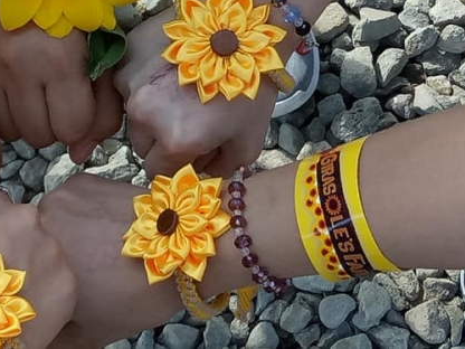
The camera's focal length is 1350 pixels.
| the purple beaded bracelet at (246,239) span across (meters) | 0.008 |
